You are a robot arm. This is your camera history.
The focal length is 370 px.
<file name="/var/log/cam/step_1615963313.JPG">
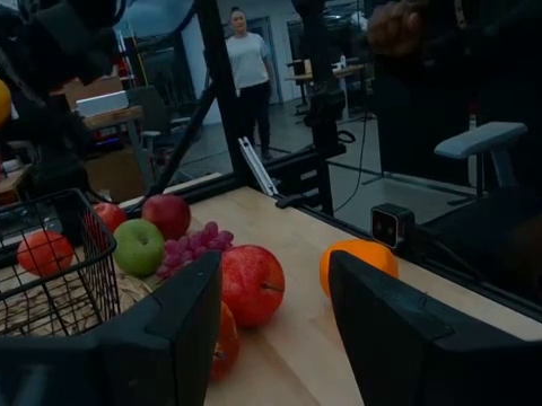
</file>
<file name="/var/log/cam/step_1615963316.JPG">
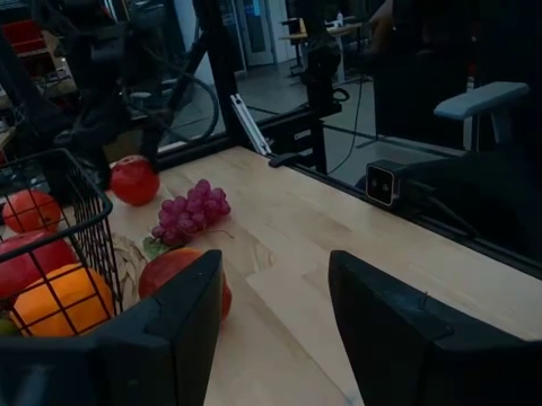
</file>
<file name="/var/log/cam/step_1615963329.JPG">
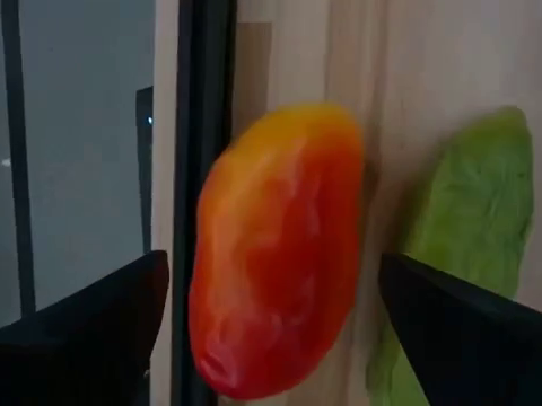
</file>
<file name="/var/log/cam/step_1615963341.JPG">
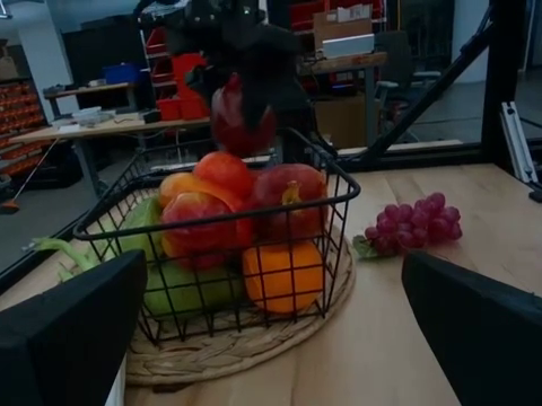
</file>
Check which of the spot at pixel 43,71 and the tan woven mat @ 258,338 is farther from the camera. The spot at pixel 43,71.
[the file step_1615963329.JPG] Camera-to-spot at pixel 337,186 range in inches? 3.7 in.
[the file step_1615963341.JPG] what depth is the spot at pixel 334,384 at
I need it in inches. 11.3 in.
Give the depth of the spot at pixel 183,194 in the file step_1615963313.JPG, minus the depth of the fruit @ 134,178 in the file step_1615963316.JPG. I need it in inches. 9.1 in.
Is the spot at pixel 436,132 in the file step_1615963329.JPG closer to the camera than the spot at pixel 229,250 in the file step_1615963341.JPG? Yes.
